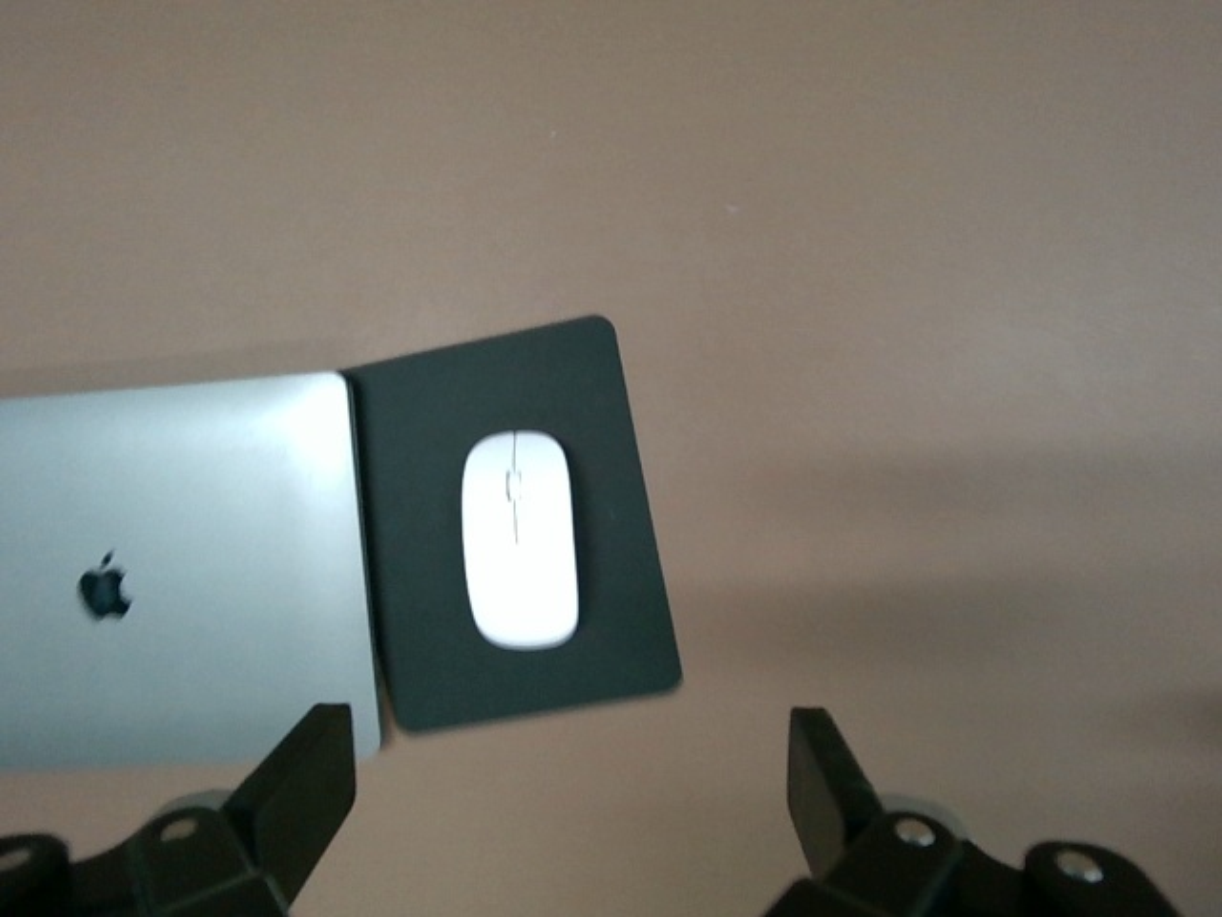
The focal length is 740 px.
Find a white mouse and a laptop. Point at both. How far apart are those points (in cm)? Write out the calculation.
White mouse: at (520, 554), depth: about 38.4 cm
Laptop: at (184, 600), depth: about 40.3 cm
Gap across the image: about 19.0 cm
Depth gap = 40.3 - 38.4 = 1.9 cm
Distance = sqrt(gap across the image^2 + depth gap^2) = sqrt(19.0^2 + 1.9^2) = 19.1 cm
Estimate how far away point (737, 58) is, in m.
0.385
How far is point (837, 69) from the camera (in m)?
0.383
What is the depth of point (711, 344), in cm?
39.3
